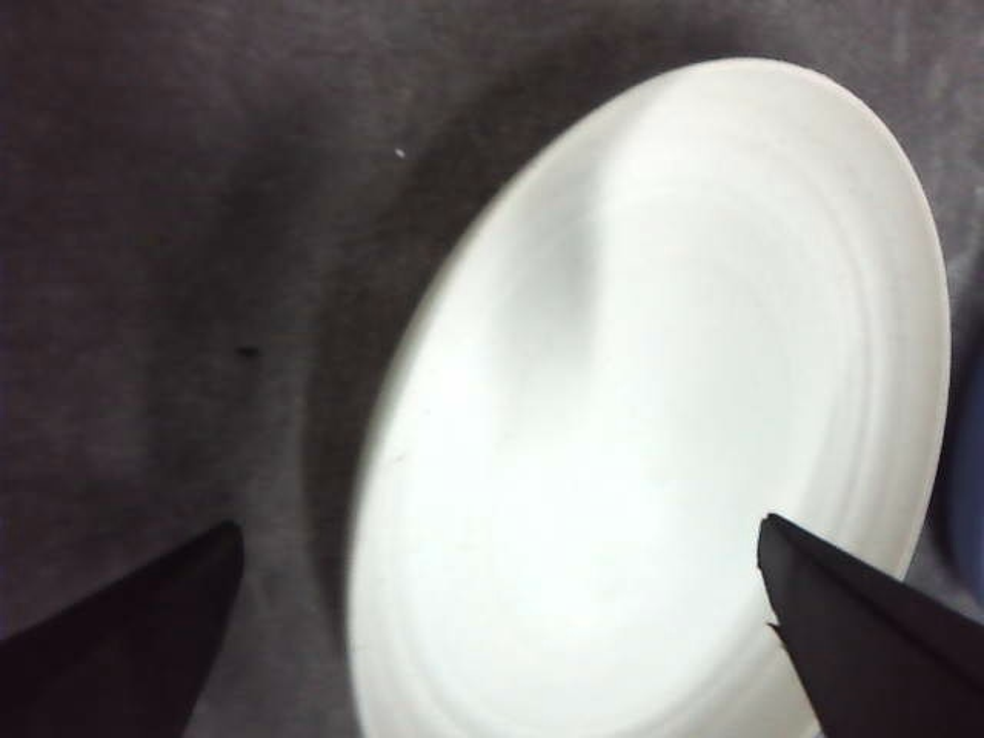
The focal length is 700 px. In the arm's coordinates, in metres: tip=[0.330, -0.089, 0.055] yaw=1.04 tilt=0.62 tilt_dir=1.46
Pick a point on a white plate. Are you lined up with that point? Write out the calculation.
White plate: pixel (644, 429)
Where the gripper would land if lowered straight down: (435, 497)
Gap right in the picture ≈ 0.064 m
Gap up in the picture ≈ 0.005 m
Picture right, in the arm's axes = (cos(yaw), sin(yaw)) = (cos(1.04), sin(1.04)) = (0.506, 0.862)
Picture up, in the arm's axes = (-sin(yaw), cos(yaw)) = (-0.862, 0.506)
Move = gap right × picture right + gap up × picture up = 0.064 × (0.506, 0.862) + 0.005 × (-0.862, 0.506) = (0.028, 0.058) m
Target = tip + move = (0.330, -0.089) + (0.028, 0.058) = (0.358, -0.031) m
Length of the move = √(0.028² + 0.058²) = 0.064 m
Lined up (within 0.02 m)? 0.064 ≥ 0.02, so no
